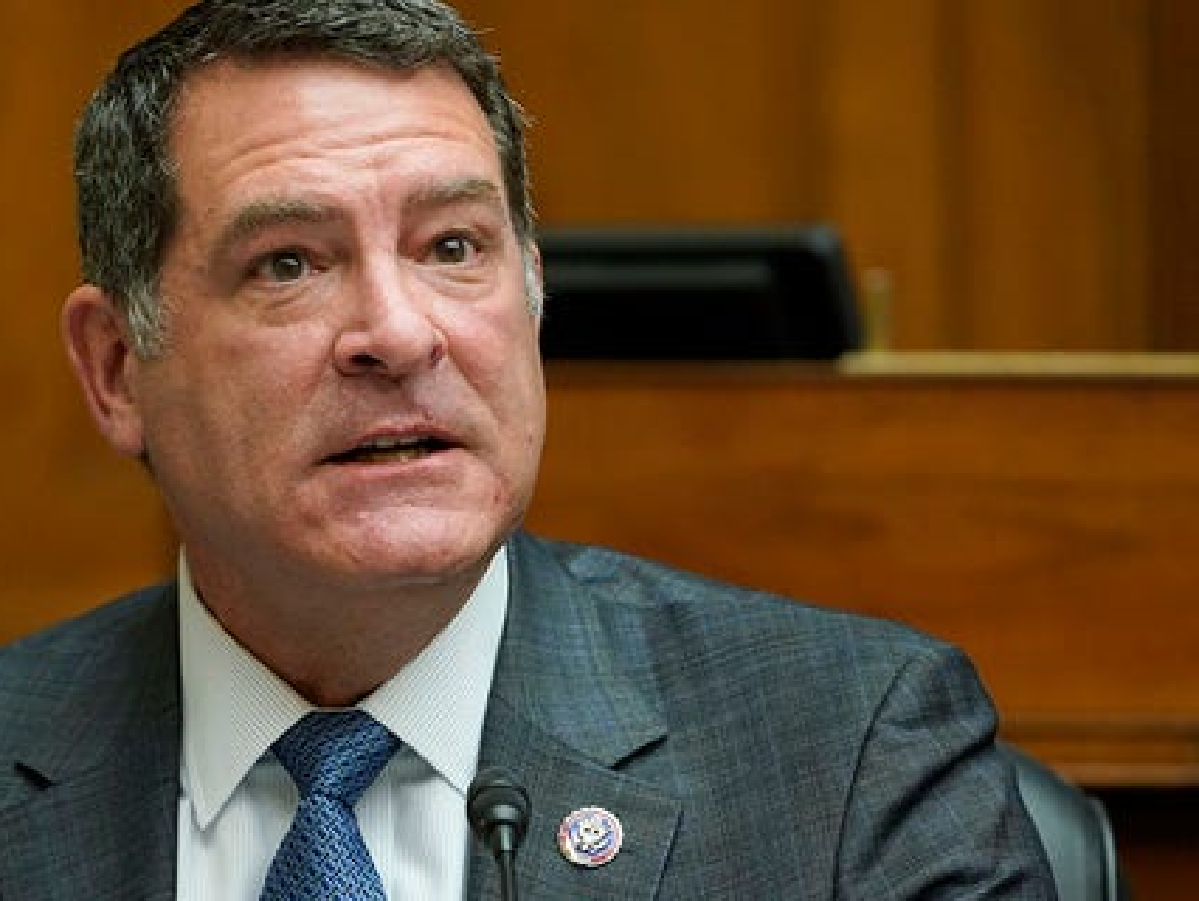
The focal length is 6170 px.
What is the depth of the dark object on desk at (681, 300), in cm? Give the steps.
Endpoints: (545, 296), (854, 292)
Real span ≈ 33.5 cm
Span in pixels = √((854 - 545)² + (296 - 292)²) = 309 px
Depth = focal length × real span / span in pixels = 6170 × 33.5 / 309 = 668.9 cm
